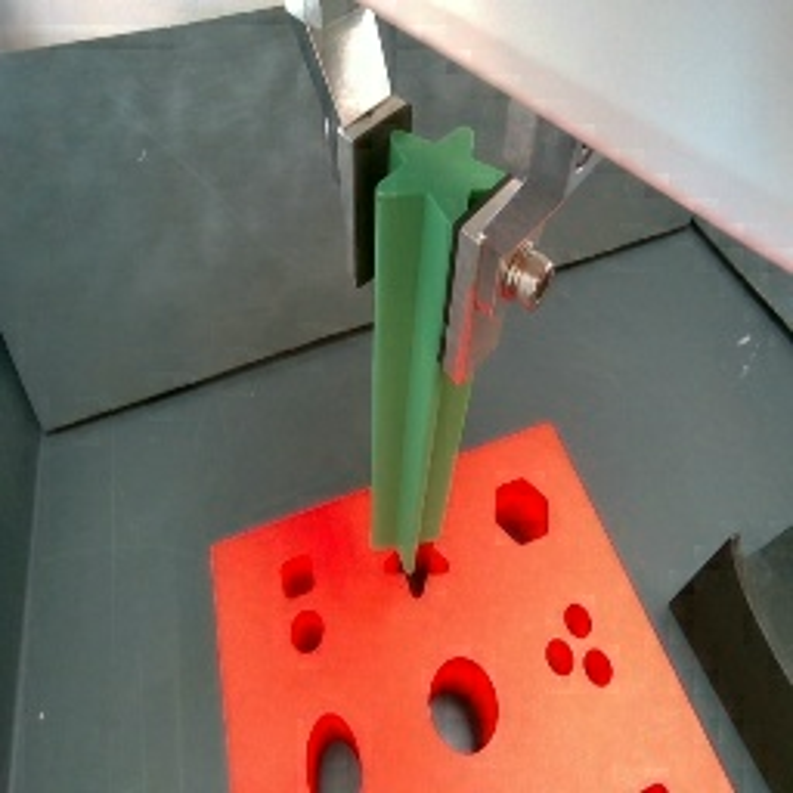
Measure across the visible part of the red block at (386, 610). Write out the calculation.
Physical size ≈ 23.7 cm
Endpoints: (218, 610), (639, 610)
Size in pixels = 639 − 218 = 421 px
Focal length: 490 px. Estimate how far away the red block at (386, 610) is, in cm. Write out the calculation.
Distance from the camera = focal length × physical size / size in pixels = 490 × 23.7 / 421 = 27.6 cm
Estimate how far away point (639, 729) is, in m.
0.244
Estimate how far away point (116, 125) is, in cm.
36.9
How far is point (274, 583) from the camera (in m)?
0.278
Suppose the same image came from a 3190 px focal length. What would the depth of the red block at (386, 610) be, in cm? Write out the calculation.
Distance from the camera = focal length × physical size / size in pixels = 3190 × 23.7 / 421 = 179.6 cm
